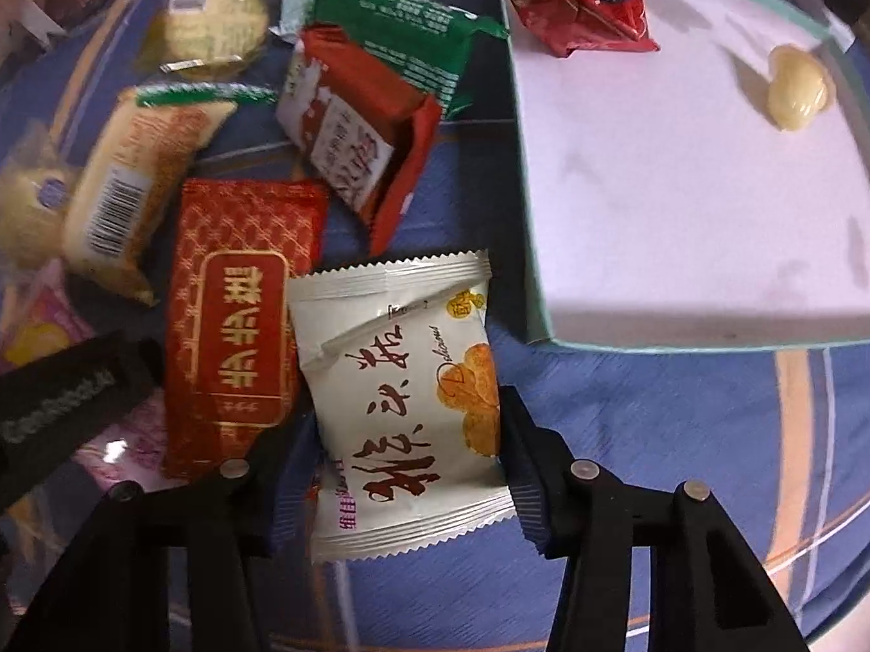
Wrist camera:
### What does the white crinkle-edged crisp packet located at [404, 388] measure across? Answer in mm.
49 mm

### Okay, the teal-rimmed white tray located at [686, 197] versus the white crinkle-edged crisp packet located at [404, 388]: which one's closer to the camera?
the white crinkle-edged crisp packet

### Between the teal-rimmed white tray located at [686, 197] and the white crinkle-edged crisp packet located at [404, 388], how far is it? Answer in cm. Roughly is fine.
14 cm

